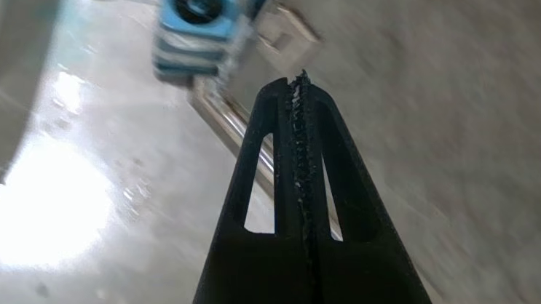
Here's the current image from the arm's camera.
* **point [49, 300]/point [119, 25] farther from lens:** point [119, 25]
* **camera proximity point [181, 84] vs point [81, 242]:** point [81, 242]
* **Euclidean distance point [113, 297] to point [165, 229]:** 0.114 meters
